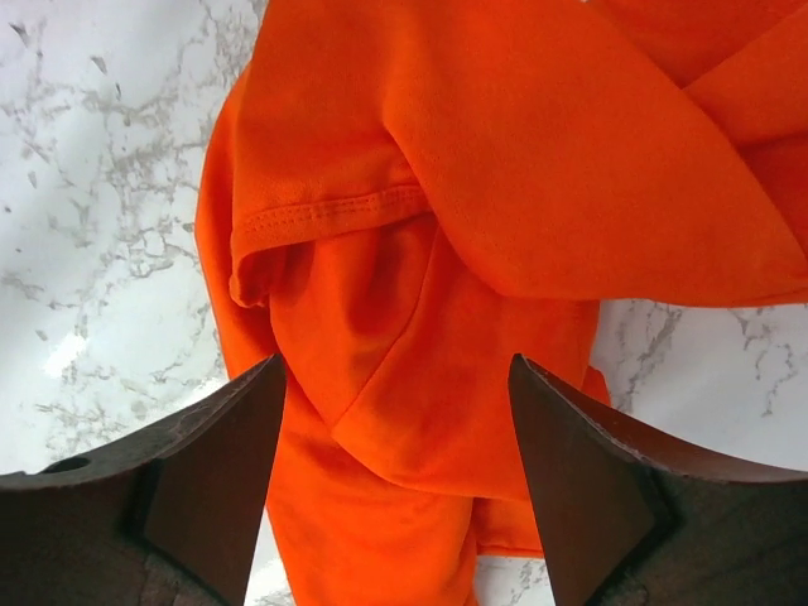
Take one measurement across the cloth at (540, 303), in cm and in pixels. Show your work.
Actual size ≈ 23.9 cm
Endpoints: (212, 303), (783, 303)
Size in pixels = 783 - 212 = 571 px
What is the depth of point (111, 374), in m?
0.321
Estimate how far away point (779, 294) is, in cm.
16.7
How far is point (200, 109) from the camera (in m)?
0.272
